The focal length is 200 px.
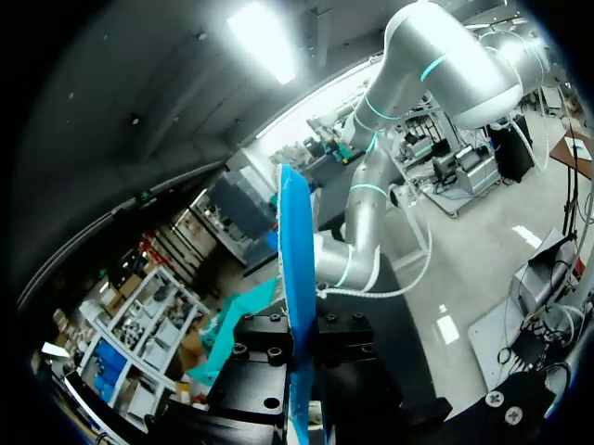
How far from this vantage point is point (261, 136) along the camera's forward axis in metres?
3.97

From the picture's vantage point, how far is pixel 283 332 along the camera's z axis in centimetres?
7.6

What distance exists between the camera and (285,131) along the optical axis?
12.631ft

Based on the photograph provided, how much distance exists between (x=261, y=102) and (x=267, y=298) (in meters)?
4.21

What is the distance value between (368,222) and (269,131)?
13.750 feet

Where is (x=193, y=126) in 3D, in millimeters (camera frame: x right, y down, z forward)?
(-2011, -1876, 2891)

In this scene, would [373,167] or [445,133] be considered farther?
[445,133]

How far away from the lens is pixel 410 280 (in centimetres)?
129.9

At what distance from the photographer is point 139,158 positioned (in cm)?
229.4

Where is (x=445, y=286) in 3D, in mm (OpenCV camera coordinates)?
(972, 396, 1019)

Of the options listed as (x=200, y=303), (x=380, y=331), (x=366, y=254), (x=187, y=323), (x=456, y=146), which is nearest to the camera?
(x=366, y=254)

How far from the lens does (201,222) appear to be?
3436mm

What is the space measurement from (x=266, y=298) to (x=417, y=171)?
264.0 cm

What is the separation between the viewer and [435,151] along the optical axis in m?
1.70

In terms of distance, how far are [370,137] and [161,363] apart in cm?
251.2

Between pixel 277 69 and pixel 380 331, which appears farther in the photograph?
pixel 277 69

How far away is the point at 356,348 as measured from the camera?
7.2cm
